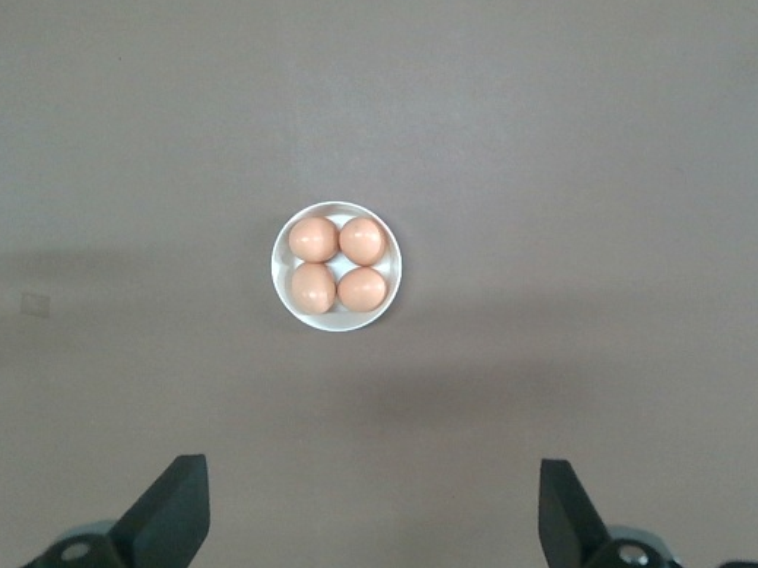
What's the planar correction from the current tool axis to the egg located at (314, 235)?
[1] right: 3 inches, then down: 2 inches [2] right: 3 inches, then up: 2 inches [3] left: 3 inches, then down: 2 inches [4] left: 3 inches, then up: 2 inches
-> 4
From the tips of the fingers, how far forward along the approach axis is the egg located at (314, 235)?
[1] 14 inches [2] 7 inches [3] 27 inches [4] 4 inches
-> 1
